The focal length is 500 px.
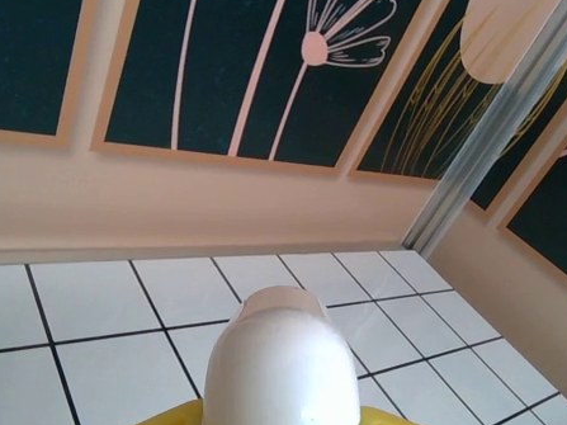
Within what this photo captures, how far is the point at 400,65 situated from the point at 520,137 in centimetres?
27.8

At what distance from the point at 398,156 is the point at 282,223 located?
0.199 meters

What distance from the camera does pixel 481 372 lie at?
61.3cm

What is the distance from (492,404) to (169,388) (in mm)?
382

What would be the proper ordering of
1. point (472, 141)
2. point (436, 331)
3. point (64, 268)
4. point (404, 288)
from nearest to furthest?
1. point (64, 268)
2. point (436, 331)
3. point (404, 288)
4. point (472, 141)

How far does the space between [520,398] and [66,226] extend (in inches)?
22.12

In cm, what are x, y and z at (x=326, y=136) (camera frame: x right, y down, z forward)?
(5.3, -9.2, 62.5)

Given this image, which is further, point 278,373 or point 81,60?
point 81,60

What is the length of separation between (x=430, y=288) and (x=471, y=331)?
0.290ft

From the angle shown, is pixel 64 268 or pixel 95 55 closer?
pixel 95 55

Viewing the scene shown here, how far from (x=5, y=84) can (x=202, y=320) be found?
0.265m

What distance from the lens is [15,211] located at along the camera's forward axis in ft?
1.514

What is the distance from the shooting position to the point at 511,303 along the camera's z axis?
2.515 feet

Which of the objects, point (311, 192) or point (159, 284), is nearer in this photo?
point (159, 284)

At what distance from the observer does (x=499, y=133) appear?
30.80 inches

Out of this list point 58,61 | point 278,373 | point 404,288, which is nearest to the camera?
point 278,373

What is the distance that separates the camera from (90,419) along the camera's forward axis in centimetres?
35.1

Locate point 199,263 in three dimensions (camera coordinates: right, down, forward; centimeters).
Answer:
(-9.4, 5.8, 56.2)

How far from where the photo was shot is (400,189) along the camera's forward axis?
0.783 m

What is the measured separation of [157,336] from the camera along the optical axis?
17.55 inches

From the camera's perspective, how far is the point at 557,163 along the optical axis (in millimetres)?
733

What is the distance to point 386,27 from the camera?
0.570m

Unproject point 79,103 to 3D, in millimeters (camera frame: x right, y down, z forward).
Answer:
(-176, -94, 436)
